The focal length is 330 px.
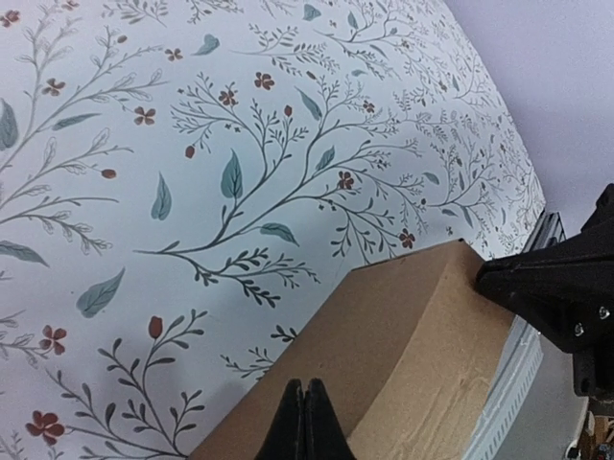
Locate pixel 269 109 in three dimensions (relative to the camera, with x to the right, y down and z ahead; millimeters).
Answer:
(-24, -81, 219)

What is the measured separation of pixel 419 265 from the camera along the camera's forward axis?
0.154m

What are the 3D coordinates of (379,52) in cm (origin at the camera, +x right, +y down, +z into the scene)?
(8.3, -19.1, 32.0)

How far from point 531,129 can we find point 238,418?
71.1 cm

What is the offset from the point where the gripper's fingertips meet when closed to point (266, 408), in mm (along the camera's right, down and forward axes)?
(-18, 34, 45)

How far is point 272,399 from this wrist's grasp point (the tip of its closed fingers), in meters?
0.060

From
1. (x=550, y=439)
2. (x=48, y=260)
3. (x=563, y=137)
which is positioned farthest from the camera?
(x=563, y=137)

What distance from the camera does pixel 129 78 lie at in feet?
0.556

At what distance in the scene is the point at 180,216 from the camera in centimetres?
17.0

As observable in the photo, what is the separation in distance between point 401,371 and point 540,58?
2.267 feet

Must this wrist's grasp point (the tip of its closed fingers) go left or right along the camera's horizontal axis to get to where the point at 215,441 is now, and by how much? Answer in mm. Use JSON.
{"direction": "left", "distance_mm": 45}

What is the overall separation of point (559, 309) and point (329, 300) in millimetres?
137

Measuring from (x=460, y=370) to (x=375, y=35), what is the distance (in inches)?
13.75

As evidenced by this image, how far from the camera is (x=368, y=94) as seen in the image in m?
0.285

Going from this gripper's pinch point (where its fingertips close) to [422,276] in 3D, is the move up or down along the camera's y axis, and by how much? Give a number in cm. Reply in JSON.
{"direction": "up", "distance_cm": 2.9}

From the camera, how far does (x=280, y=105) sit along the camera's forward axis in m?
0.226

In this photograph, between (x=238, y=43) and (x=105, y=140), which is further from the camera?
(x=238, y=43)

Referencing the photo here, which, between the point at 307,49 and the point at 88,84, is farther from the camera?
the point at 307,49

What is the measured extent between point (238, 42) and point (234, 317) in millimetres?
197

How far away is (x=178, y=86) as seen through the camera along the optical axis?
186 millimetres

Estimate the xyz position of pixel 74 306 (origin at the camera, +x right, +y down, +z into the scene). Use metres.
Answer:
(-0.112, 0.039, 0.129)

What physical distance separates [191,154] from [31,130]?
98 millimetres

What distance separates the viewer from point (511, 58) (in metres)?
0.523

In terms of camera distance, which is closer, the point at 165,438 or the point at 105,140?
the point at 165,438

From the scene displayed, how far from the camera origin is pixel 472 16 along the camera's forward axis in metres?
0.545

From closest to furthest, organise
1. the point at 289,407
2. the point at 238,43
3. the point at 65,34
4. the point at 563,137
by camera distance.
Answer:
the point at 289,407, the point at 65,34, the point at 238,43, the point at 563,137

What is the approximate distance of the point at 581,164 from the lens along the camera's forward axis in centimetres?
48.9
